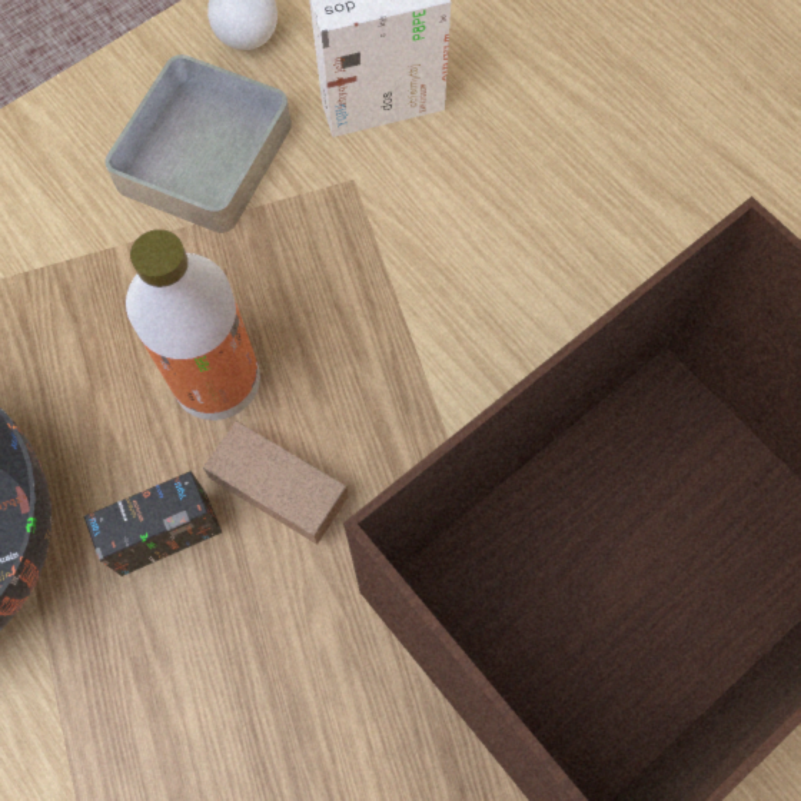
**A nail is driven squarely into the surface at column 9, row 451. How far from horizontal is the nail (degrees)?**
27

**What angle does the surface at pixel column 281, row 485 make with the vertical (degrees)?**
90

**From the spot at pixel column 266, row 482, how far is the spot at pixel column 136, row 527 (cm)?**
9.1

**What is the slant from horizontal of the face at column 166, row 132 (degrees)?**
0

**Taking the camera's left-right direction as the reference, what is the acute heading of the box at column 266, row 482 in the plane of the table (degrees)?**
31

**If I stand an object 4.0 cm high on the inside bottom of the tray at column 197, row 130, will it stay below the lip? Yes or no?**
no

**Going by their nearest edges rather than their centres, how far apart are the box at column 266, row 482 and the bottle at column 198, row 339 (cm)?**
1.5

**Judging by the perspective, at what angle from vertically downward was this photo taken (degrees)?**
21

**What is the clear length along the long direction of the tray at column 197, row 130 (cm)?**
11.4

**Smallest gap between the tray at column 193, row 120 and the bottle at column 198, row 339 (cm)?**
9.1

